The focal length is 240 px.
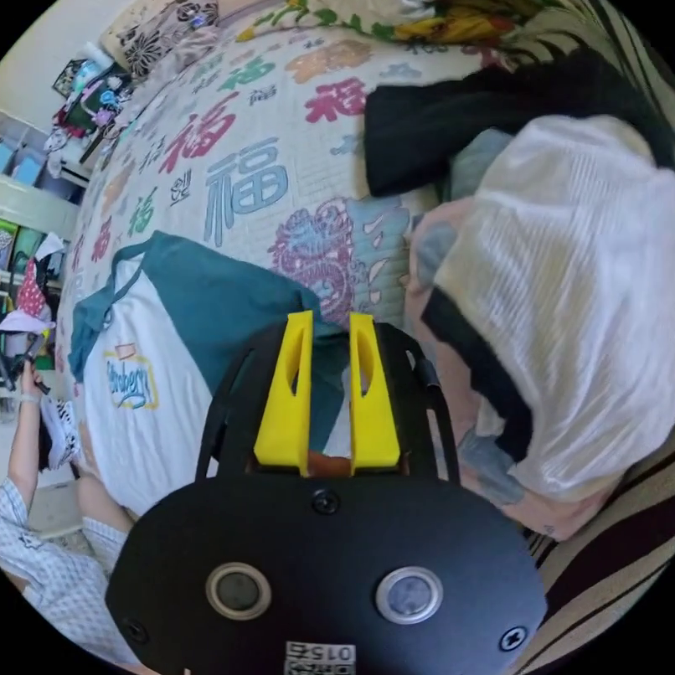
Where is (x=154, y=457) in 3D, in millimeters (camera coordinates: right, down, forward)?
(-303, 206, 295)

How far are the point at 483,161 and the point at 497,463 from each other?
0.716 ft

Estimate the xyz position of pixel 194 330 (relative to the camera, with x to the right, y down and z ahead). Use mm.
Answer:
(-180, -7, 266)

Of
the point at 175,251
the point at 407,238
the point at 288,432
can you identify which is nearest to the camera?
the point at 288,432

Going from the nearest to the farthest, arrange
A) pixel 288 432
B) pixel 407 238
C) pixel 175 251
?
pixel 288 432, pixel 407 238, pixel 175 251

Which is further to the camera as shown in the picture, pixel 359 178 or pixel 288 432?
pixel 359 178

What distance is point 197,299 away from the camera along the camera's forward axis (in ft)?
0.87

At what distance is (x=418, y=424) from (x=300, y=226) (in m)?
0.23

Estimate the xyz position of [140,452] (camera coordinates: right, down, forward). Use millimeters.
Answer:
(-351, 214, 307)

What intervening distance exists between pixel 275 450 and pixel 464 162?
233 millimetres

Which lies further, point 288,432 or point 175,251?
point 175,251

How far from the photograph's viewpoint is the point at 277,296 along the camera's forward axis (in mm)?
236

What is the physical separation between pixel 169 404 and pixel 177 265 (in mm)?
199

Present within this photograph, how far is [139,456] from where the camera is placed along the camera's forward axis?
1.011 feet

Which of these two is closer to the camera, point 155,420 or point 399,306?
point 399,306

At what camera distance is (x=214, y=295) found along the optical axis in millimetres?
257

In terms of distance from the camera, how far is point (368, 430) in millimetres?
68

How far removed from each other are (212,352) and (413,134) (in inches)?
12.48

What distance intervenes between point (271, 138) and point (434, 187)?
23.8cm

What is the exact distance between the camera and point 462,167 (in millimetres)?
150

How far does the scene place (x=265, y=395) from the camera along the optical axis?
77mm

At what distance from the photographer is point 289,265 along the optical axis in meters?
0.24

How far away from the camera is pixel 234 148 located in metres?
0.27
